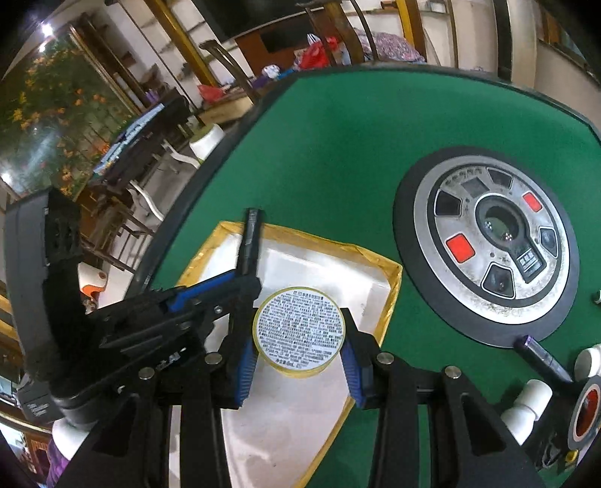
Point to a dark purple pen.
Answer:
(541, 357)

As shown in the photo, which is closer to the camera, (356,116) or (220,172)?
(356,116)

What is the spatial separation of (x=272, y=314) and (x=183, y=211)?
309 millimetres

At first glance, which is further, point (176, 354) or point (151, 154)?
point (151, 154)

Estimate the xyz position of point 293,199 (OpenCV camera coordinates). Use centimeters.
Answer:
(-0.6, -6.1, 25.9)

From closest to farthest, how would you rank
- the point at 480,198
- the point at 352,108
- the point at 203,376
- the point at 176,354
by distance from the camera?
the point at 203,376
the point at 176,354
the point at 480,198
the point at 352,108

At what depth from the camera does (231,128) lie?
0.425 meters

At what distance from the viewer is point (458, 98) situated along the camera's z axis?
25.7 cm

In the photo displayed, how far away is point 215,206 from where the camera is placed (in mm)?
305

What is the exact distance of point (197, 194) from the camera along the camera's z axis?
0.336 m

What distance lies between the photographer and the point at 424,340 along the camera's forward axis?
0.482ft

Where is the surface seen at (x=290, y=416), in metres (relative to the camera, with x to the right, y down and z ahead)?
(-0.006, 0.121, 0.140)

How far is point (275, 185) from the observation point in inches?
11.13

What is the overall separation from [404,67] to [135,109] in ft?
10.790

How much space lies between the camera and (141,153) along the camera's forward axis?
1172mm

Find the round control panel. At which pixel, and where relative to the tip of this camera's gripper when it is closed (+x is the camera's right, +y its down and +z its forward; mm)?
(488, 240), offset (170, -47, 27)

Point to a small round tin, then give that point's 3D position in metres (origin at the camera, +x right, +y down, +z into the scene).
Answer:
(299, 330), at (0.000, 0.028, 0.081)

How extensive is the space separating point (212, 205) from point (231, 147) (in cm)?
14.3

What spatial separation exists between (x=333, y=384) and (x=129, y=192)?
7.899 ft

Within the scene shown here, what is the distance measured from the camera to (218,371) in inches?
2.63
